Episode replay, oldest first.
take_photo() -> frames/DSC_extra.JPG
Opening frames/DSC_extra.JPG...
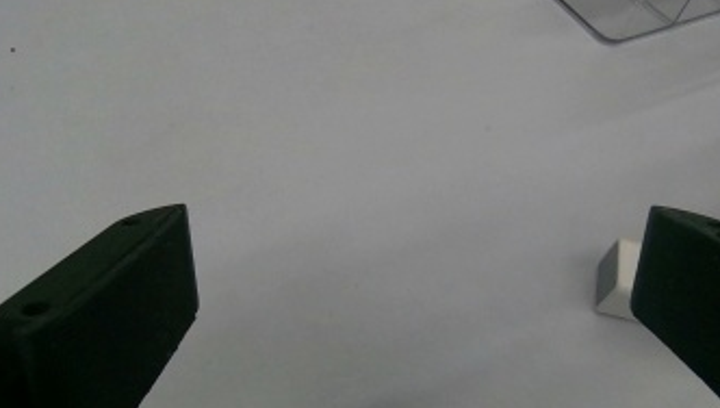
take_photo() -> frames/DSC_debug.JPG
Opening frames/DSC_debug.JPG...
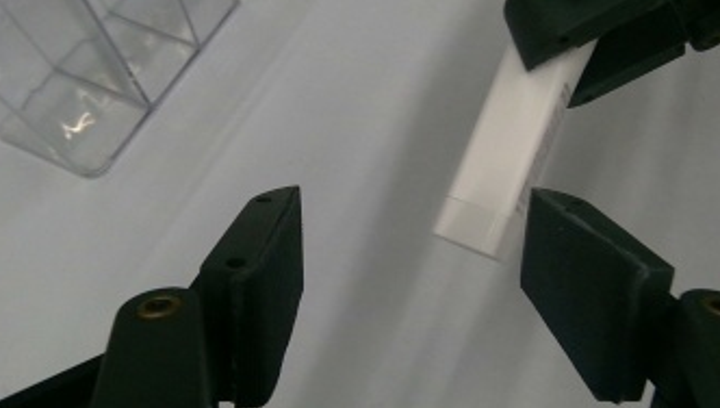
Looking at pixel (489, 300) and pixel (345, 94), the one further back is pixel (345, 94).
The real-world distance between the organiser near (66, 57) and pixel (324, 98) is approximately 13.2 centimeters.
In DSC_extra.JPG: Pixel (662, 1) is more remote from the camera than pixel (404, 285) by 7.7 centimeters.
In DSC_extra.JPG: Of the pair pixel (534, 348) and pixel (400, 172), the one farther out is pixel (400, 172).
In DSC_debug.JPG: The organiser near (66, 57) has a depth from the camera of 24.6 centimeters.
